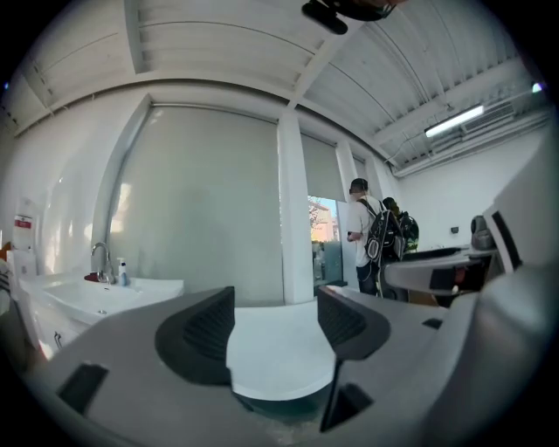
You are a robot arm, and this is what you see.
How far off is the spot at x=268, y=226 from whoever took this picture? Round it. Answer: Roughly 47 in from the viewpoint.
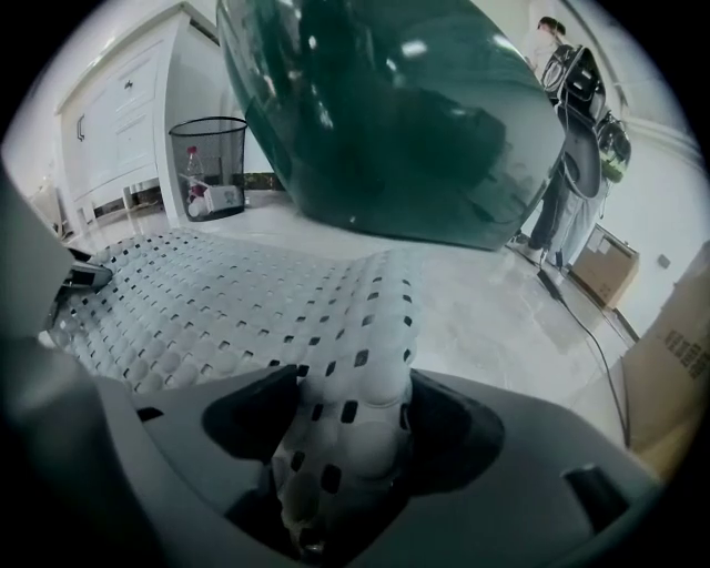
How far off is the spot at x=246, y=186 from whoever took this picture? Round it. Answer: Roughly 29 in from the viewpoint.
